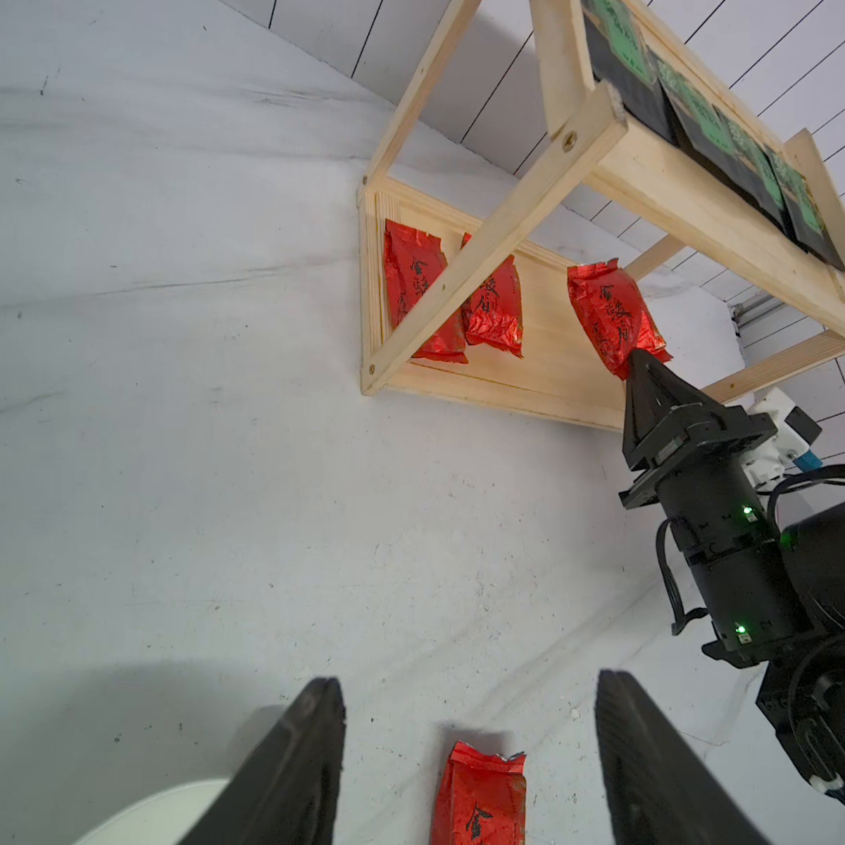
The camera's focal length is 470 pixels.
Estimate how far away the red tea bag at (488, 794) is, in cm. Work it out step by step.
True span: about 5.3 cm
Endpoints: (438, 793), (525, 795)
Span in pixels = sqrt((525 - 438)^2 + (795 - 793)^2) = 87 px
Distance = focal length * true span / span in pixels = 470 * 5.3 / 87 = 28.6 cm
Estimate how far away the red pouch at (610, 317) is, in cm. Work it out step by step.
True span: about 5.0 cm
Endpoints: (585, 331), (643, 301)
Span in pixels = sqrt((643 - 585)^2 + (331 - 301)^2) = 65 px
Distance = focal length * true span / span in pixels = 470 * 5.0 / 65 = 36.2 cm
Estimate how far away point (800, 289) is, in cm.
28.6
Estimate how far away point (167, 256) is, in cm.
29.0
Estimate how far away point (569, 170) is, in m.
0.184
